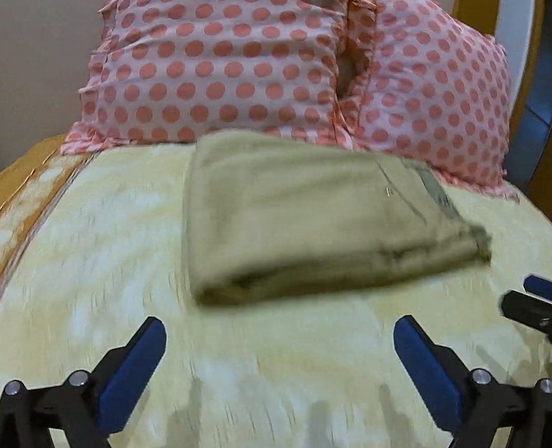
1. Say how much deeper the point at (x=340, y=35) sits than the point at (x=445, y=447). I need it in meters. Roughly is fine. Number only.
0.31
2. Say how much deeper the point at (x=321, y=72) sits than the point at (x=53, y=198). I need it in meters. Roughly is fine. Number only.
0.16
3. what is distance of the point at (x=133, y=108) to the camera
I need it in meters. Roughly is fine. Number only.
0.37
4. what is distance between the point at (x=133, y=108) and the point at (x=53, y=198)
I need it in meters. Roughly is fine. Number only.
0.19
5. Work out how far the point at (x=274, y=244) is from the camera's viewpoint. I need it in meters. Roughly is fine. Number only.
0.19
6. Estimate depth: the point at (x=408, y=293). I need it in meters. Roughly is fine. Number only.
0.21
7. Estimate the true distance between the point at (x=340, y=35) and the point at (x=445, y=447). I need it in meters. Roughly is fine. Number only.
0.57
